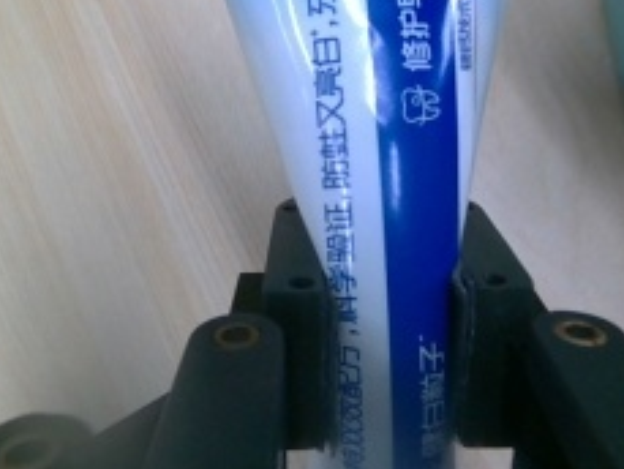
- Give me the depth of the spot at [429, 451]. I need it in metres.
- 0.088 metres
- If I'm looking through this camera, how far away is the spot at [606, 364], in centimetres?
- 6.5 centimetres
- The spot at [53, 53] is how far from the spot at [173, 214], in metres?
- 0.068 metres
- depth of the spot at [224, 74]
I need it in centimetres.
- 18.2 centimetres
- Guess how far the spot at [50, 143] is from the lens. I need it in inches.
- 7.1 inches
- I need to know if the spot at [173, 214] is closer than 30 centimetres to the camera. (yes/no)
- yes
